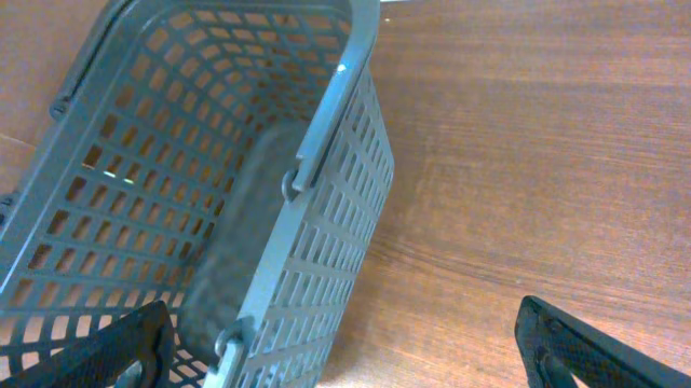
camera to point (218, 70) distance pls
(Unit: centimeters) 44.0 cm
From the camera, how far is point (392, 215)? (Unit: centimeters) 47.7 cm
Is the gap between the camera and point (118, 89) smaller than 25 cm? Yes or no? No
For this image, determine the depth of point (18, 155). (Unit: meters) 0.363 m
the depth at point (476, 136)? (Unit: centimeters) 46.9 cm
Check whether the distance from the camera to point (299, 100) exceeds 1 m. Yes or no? No
